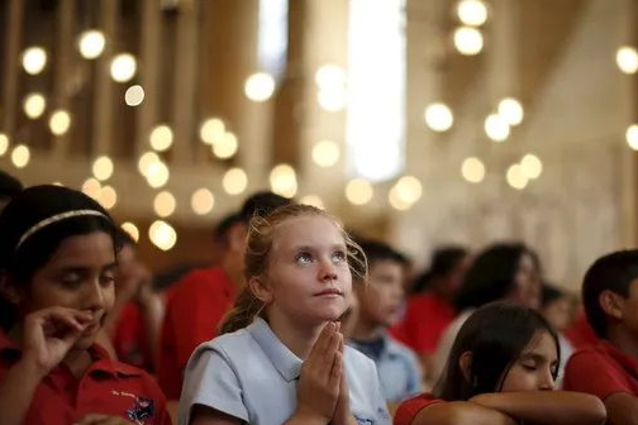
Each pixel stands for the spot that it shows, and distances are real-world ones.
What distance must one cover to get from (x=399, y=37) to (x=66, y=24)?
5.90 m

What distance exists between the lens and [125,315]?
23.9 ft

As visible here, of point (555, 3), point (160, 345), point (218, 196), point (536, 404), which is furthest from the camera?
point (218, 196)

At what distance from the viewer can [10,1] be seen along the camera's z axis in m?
17.7

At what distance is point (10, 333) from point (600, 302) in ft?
6.74

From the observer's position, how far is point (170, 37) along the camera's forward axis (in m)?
18.8

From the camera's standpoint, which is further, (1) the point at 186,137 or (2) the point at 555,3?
(1) the point at 186,137

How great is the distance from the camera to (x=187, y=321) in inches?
182

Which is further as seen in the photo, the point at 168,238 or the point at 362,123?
the point at 362,123

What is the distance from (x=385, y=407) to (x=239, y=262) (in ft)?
5.62

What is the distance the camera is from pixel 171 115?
60.9 feet

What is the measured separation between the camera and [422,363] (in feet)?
22.8

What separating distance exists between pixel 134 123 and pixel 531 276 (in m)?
13.7

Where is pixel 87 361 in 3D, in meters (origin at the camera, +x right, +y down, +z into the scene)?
(-0.61, 0.39, 2.65)

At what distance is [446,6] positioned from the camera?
1627 cm

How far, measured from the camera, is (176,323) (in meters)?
4.70

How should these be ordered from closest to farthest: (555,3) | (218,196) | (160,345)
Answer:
(160,345)
(555,3)
(218,196)

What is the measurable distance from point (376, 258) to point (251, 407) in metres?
2.64

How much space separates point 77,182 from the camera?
1693 cm

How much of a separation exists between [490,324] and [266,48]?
17.0m

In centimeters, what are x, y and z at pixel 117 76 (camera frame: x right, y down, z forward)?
(-202, -136, 1006)

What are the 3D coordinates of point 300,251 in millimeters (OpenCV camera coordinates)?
(-51, 108, 2780)

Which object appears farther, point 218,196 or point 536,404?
point 218,196
